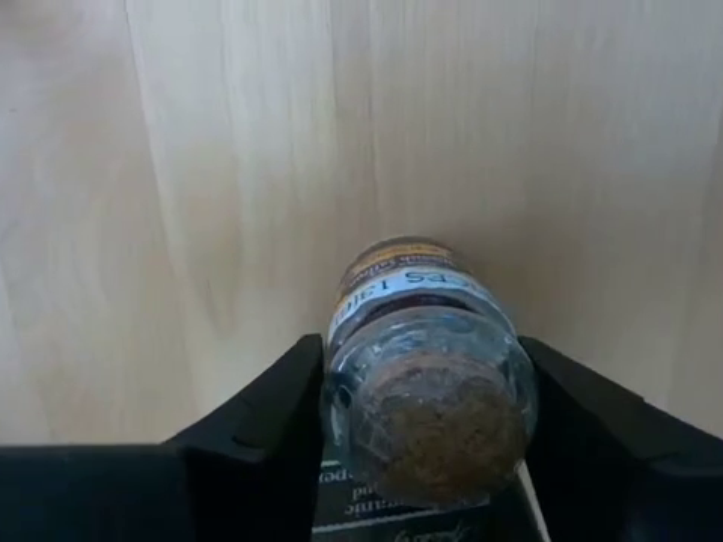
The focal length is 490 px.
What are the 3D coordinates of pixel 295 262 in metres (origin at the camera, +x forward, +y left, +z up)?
(0.132, 0.018, 0.002)

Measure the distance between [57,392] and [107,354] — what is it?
0.071 ft

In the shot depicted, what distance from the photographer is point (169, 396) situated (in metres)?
0.146

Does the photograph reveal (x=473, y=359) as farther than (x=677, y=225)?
No

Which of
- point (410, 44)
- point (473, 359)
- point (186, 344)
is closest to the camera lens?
point (473, 359)

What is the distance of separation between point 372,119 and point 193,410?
3.93 inches

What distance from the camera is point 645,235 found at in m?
0.130

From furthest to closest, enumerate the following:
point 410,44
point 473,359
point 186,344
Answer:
point 186,344
point 410,44
point 473,359

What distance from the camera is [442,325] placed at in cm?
8.0

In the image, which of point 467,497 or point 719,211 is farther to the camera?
point 719,211

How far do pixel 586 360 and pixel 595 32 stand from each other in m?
0.088

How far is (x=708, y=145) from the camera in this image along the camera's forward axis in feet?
0.402

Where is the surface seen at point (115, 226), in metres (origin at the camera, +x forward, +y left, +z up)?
(0.129, 0.065, 0.012)

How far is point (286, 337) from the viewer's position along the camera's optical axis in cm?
13.9

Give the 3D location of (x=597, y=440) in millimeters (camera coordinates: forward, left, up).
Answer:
(68, -33, -24)

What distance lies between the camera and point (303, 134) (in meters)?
0.122

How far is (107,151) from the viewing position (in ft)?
0.403

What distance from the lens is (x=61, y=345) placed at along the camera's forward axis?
140 millimetres

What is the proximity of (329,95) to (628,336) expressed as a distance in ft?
0.350

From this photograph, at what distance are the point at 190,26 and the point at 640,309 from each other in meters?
0.139

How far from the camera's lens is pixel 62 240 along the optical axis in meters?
0.130

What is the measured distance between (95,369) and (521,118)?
13.8 cm
